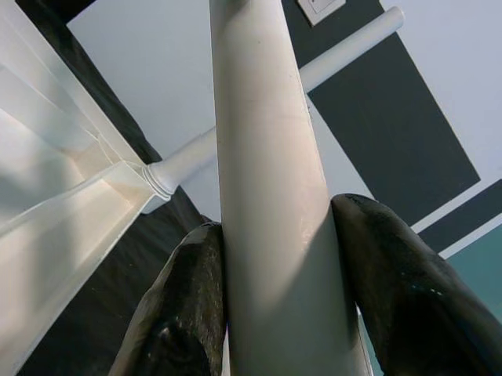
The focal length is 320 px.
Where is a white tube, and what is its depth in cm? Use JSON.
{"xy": [288, 327], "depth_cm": 7.2}
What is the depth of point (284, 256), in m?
0.078
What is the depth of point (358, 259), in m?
0.074
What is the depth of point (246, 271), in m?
0.080
